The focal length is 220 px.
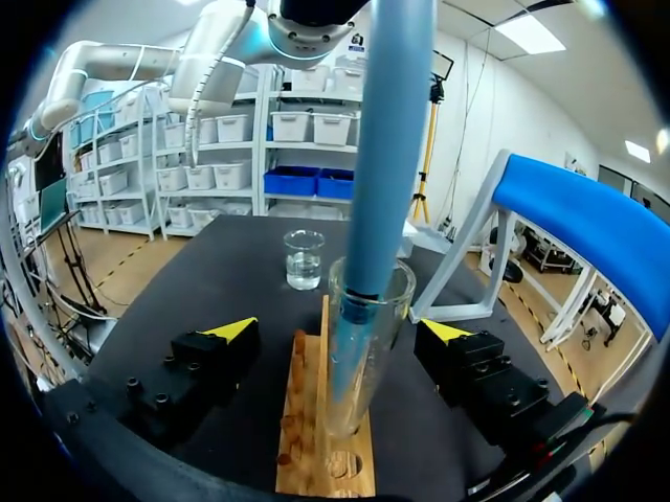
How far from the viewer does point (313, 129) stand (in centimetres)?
157.0

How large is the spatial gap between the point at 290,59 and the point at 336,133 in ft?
4.527

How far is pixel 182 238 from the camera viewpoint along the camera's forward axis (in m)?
1.941

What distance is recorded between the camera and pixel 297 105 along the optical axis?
177.9 centimetres

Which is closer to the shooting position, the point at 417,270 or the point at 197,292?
the point at 197,292

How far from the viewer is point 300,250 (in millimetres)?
320

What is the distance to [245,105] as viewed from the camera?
1717 millimetres

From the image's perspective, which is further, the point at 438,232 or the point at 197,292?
the point at 438,232

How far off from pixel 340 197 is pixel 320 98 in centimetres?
83.5

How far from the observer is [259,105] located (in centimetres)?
138.8

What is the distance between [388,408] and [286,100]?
7.010ft

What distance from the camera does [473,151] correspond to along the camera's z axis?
2.077 m

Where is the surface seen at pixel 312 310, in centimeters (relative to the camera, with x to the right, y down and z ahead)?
(-4.1, 9.8, 31.9)

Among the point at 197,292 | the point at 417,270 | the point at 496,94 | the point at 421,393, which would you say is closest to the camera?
the point at 421,393

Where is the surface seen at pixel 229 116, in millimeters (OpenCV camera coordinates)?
(-895, -1043, 1419)

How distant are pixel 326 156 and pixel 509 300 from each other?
7.489 ft

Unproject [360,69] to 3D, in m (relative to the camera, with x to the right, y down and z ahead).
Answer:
(0.210, -1.747, 1.691)

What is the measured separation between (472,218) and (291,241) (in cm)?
27.0

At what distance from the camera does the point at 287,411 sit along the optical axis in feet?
0.533

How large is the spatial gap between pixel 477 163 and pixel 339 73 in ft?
6.150

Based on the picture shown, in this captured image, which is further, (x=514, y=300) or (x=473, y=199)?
(x=473, y=199)

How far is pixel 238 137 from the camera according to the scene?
1538mm

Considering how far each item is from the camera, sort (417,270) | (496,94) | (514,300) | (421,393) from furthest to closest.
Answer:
1. (496,94)
2. (514,300)
3. (417,270)
4. (421,393)
